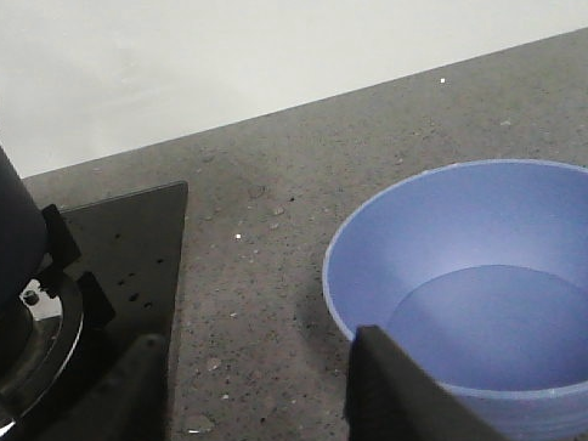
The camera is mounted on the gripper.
- What is the depth value of the spot at (440, 22), in millimeters?
- Roughly 596 mm.
- Measure the straight-line distance from the spot at (440, 22) to the spot at (159, 305). [millimeters]
- Roughly 399 mm.
- How far from the camera would you say the spot at (194, 37) is, in millimeters?
- Roughly 564 mm.
- between the spot at (159, 305) and the spot at (180, 235) which is further from camera
- The spot at (180, 235).
